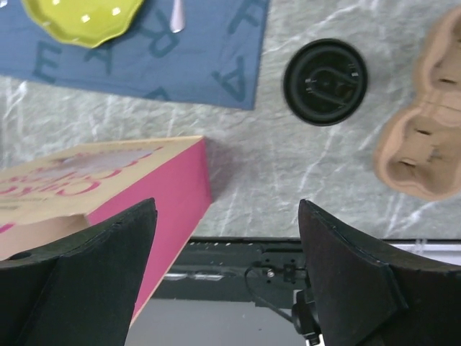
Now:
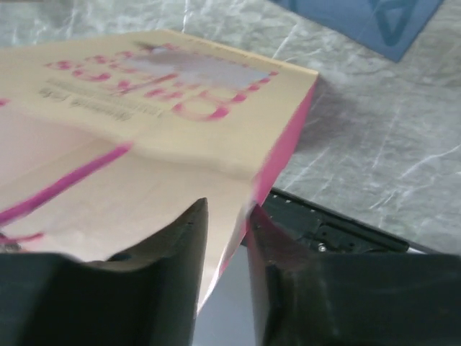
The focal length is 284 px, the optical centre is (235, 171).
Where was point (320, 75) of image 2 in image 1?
[205, 137]
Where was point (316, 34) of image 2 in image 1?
[191, 110]
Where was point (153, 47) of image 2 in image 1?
[65, 159]
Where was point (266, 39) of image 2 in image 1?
[158, 125]
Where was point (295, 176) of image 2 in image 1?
[224, 220]
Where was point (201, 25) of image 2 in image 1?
[107, 132]
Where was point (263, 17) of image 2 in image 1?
[149, 111]
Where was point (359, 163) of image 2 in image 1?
[265, 191]
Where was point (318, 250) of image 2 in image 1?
[270, 277]
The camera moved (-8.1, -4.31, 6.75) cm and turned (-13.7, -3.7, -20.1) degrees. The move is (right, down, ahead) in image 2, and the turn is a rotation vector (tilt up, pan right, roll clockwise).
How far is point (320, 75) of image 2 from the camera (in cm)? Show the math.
Same point in image 1: (205, 137)
Lens distortion: small
Without the rotation = (205, 137) rotated by (13.7, 3.7, 20.1) degrees = (248, 61)
Disparity in x = 248 - 320 = -72 px
Pixels from centre = 248 - 235 = 13 px
Depth = (focal length · move right - pixels from centre · move ahead) / disparity = (284 · (-8.1) - 13 · 6.75) / (-72) = (-2300.4 - 87.75) / (-72) = -2388.15 / (-72) = 33.2 cm
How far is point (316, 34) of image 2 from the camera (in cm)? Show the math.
Same point in image 1: (191, 110)
Lens distortion: small
Without the rotation = (191, 110) rotated by (13.7, 3.7, 20.1) degrees = (244, 26)
Disparity in x = 244 - 316 = -72 px
Pixels from centre = 244 - 235 = 9 px
Depth = (focal length · move right - pixels from centre · move ahead) / disparity = (284 · (-8.1) - 9 · 6.75) / (-72) = (-2300.4 - 60.75) / (-72) = -2361.15 / (-72) = 32.8 cm
